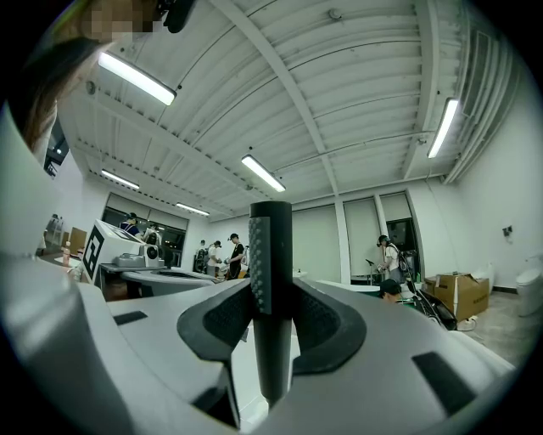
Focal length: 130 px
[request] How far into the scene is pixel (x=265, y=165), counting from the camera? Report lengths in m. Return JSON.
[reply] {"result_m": 2.524}
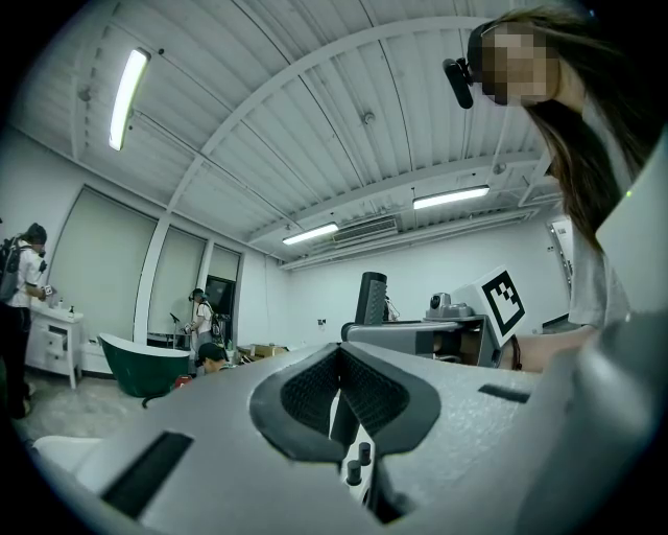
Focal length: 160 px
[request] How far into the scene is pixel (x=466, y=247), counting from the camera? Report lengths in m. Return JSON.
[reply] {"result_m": 2.806}
